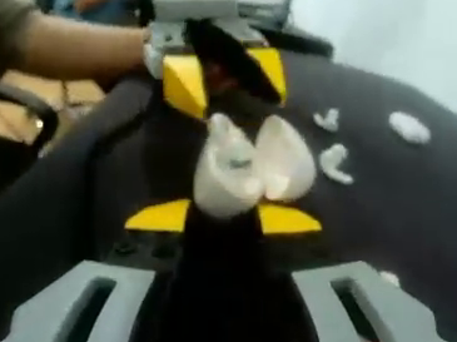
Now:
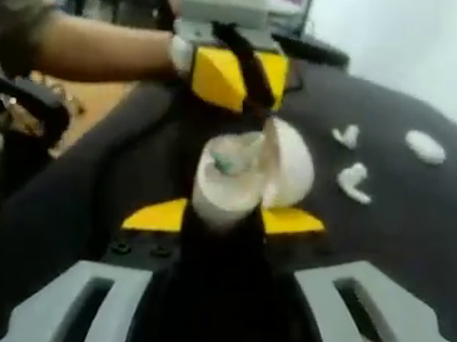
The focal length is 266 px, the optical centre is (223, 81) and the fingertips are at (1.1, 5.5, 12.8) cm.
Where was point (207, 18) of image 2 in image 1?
[183, 12]
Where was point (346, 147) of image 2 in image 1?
[327, 130]
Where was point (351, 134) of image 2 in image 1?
[331, 118]
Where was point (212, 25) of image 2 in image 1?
[187, 21]
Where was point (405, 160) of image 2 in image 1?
[388, 142]
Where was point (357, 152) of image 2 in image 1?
[338, 134]
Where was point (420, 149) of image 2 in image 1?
[403, 130]
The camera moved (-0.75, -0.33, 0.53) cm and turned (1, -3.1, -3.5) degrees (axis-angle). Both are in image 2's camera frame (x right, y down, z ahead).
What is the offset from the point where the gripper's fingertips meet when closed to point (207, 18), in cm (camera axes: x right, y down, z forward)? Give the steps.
Same point in image 1: (183, 12)
Lens distortion: small
Corrected for the turn = (183, 12) rotated by (-1, 3.1, 3.5) degrees = (202, 15)
Disparity in x = 202 - 207 = -5 px, too small to triangulate
Estimated depth ≈ 23.0 cm
Right of the camera ≈ -1.5 cm
Down from the camera ≈ -5.6 cm
From the fingertips = (right, down, depth) - fingertips = (-1.5, -5.6, 23.0) - (1.1, 5.5, 12.8) = (-2.6, -11.1, 10.2) cm
Between the fingers? no
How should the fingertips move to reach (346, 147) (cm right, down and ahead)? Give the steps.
Same point in image 1: (327, 130)
Lens distortion: too large to triangulate
Estimated depth ≈ 23.7 cm
Right of the camera ≈ 12.0 cm
Down from the camera ≈ 6.4 cm
From the fingertips = (right, down, depth) - fingertips = (12.0, 6.4, 23.7) - (1.1, 5.5, 12.8) = (10.9, 0.9, 10.9) cm
Between the fingers? no
